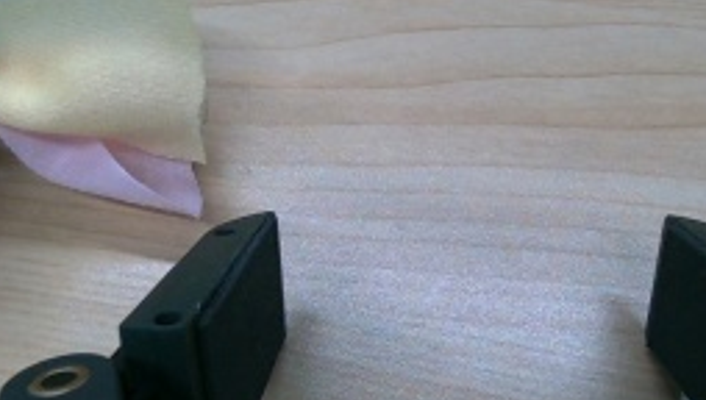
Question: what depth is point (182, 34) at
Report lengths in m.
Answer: Looks like 0.101 meters.

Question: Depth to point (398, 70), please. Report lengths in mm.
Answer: Close to 135 millimeters.

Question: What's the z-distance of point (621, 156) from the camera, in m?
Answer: I'd say 0.118 meters.

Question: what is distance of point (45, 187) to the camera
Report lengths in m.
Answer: About 0.127 meters.

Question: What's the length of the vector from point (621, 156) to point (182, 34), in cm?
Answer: Close to 8.5 centimeters.

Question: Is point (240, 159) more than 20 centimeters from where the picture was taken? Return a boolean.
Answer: False

